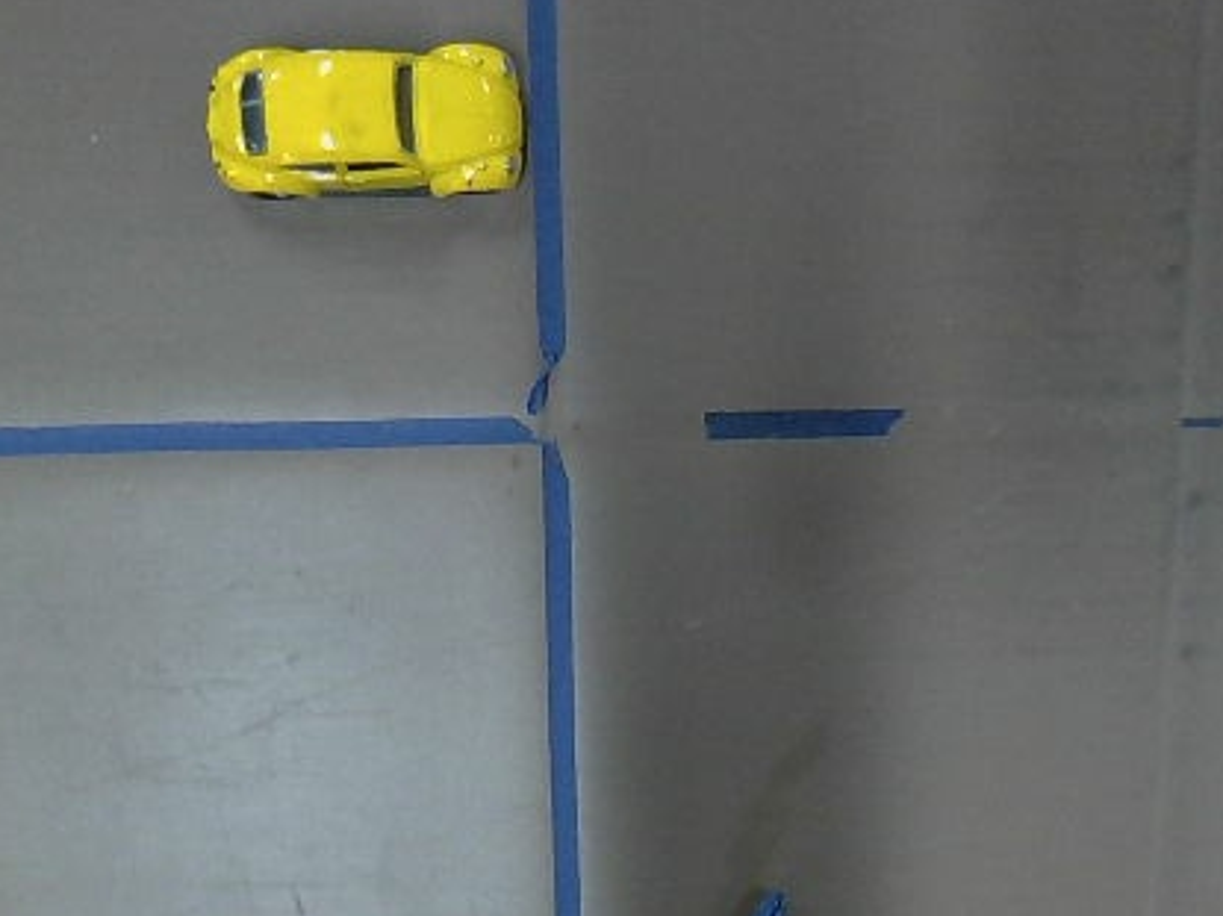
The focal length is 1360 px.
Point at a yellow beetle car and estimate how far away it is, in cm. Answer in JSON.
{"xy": [299, 122], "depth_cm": 44.6}
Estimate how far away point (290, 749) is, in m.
0.525
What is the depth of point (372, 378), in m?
0.501
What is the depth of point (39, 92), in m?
0.475
